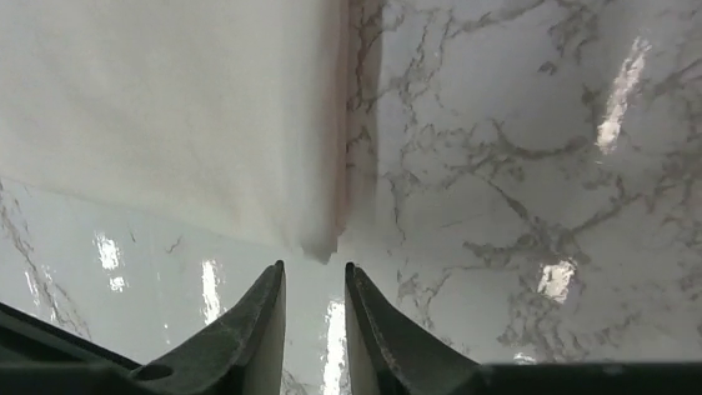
What's the spacing between the jaw tips and the white cloth seen at [140, 58]? Use a full sentence.
The distance separating the white cloth seen at [140, 58] from the fingertips is 8.8 cm.

